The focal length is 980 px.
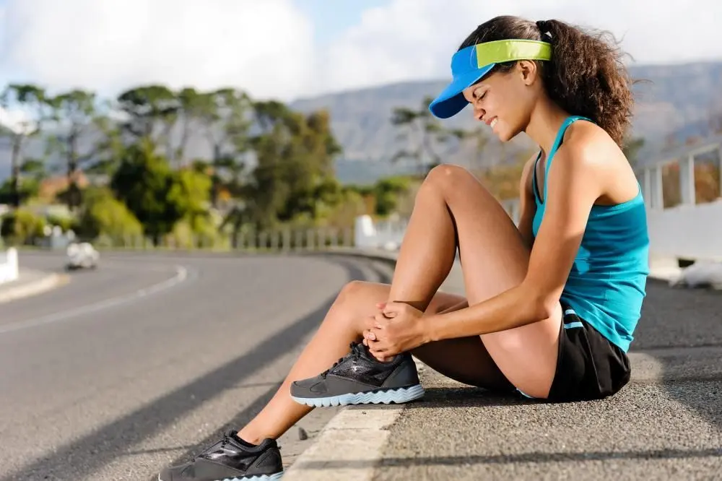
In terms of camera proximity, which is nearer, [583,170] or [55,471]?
[583,170]

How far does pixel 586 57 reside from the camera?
3324 mm

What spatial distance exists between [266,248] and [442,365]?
177 feet

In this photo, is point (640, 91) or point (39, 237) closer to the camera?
point (640, 91)

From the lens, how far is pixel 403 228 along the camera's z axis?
31516 millimetres

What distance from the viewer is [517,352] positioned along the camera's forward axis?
3344mm

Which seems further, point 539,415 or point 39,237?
point 39,237

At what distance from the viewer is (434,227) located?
345cm

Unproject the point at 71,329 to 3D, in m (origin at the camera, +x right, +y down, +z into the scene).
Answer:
(-3.27, 1.01, 11.07)

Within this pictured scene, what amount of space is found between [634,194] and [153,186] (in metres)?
61.3

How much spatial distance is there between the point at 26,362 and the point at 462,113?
553 cm

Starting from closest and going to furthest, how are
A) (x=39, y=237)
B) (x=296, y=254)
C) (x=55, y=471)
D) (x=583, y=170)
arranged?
(x=583, y=170) < (x=55, y=471) < (x=296, y=254) < (x=39, y=237)

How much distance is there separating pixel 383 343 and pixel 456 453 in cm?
65

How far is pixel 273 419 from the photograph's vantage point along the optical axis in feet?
11.3

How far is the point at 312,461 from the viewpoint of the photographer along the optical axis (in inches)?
111

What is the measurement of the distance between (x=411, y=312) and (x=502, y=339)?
334 millimetres

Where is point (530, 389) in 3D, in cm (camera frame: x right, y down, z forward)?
(60, 52, 344)

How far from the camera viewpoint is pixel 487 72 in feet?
11.1

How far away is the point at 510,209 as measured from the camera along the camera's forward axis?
52.9 ft

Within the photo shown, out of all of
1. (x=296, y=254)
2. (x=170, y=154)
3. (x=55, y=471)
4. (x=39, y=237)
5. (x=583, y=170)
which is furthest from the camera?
(x=170, y=154)

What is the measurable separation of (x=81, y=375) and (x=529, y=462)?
17.2 feet

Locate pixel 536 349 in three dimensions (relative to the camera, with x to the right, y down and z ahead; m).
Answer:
(0.59, 0.37, 3.30)

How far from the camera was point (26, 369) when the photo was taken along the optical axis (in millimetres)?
7746
